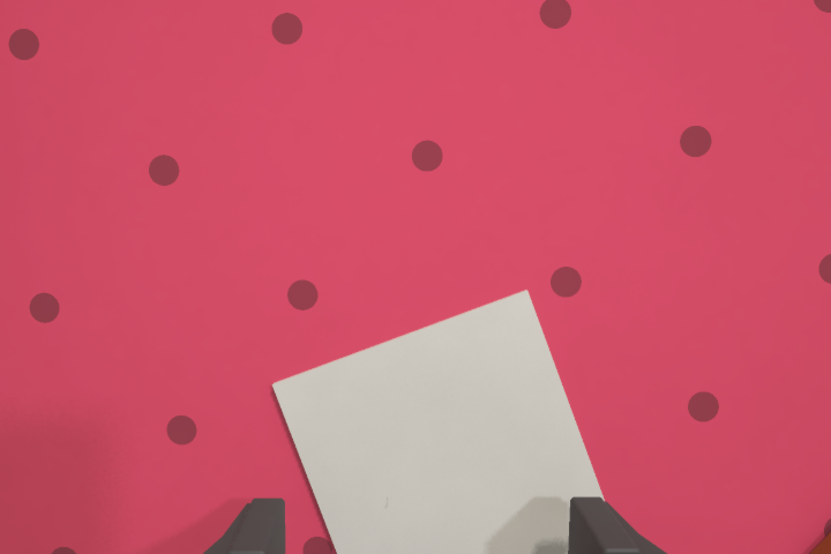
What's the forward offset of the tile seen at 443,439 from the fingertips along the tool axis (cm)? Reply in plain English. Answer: The along-axis distance from the fingertips to the tile seen at 443,439 works out to 1.5 cm.
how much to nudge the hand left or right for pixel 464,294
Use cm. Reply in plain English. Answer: The TCP must translate sideways to align with pixel 464,294, by 1.1 cm right.
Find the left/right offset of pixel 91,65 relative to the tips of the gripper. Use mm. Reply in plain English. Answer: The lateral shift required before the jaws line up with pixel 91,65 is 90 mm left.
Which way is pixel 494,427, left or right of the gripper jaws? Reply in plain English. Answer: To grasp pixel 494,427, the jaws have to slide right.
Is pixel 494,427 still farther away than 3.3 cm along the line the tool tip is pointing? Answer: No.
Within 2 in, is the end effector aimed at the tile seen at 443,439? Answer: Yes.
